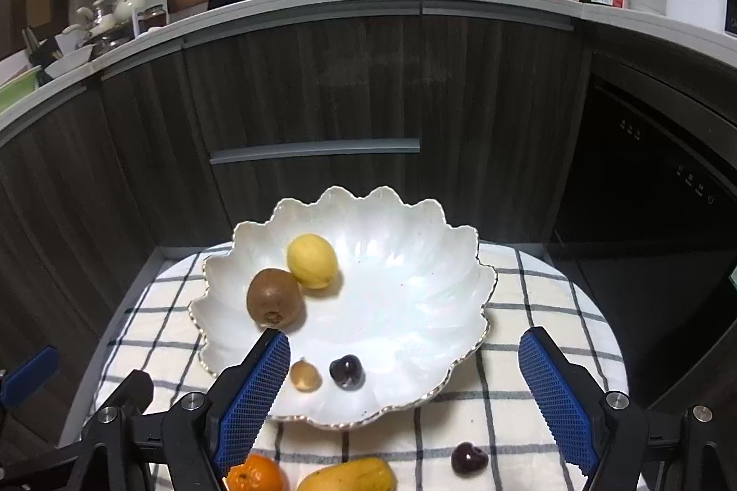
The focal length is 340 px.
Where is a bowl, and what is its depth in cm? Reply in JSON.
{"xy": [412, 288], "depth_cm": 36.3}
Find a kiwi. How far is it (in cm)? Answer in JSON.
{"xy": [272, 292], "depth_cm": 29.9}
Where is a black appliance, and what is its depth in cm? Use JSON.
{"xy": [678, 214], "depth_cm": 40.9}
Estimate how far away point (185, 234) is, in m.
0.999
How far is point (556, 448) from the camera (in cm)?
22.5
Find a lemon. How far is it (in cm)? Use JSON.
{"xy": [312, 260], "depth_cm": 33.0}
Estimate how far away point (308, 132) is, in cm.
79.3
